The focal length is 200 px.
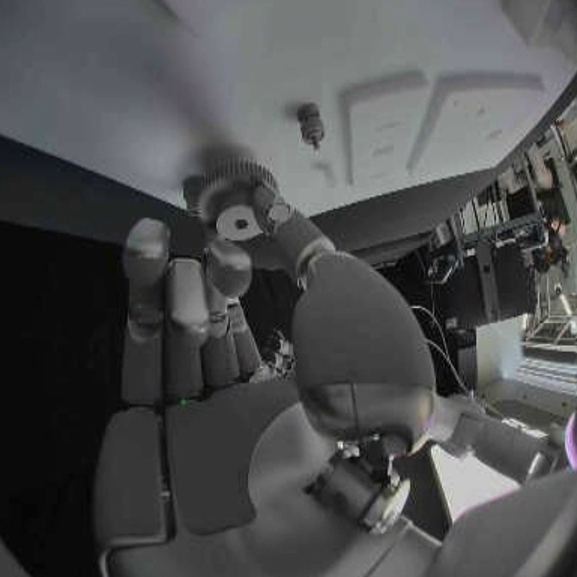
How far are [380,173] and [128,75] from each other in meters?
0.21

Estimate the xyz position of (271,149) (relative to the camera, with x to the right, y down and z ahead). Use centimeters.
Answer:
(-1.1, -7.9, 12.9)

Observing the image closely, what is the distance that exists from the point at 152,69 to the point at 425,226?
64.1 cm

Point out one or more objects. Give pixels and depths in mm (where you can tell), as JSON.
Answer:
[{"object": "gear", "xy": [230, 190], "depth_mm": 115}, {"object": "task board", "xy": [409, 24]}]

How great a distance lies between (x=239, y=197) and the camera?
0.12 m

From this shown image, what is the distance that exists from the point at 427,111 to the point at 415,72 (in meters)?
0.03

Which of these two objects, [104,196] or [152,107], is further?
[104,196]

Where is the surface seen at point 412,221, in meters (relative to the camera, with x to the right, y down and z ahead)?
(0.296, -0.119, 0.421)

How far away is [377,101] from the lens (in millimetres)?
89

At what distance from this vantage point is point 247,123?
0.333 feet

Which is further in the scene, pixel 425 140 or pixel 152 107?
pixel 425 140

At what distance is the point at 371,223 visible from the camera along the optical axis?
38.0 centimetres

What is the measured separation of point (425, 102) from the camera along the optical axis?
9.0 centimetres

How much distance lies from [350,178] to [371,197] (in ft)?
0.30

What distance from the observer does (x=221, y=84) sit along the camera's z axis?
73mm

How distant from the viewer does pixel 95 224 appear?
0.16 meters

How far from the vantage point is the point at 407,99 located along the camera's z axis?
8.8cm
